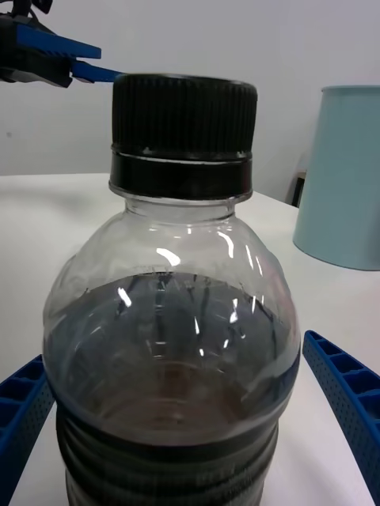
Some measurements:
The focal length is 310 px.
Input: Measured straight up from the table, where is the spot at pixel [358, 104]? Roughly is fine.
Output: It's 201 millimeters up.
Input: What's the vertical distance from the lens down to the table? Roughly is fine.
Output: The camera is at 176 millimeters.
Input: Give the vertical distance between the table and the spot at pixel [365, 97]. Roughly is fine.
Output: It's 209 millimeters up.
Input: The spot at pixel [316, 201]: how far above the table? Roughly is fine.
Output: It's 79 millimeters up.
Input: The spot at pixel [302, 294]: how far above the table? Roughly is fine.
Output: Its height is 0 millimeters.
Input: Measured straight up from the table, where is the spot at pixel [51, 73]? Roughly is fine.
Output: Its height is 215 millimeters.
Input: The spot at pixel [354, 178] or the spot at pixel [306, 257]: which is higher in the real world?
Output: It's the spot at pixel [354, 178].
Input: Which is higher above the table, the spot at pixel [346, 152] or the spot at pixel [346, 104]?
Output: The spot at pixel [346, 104] is higher.
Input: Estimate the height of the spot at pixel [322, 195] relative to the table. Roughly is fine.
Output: It's 89 millimeters up.
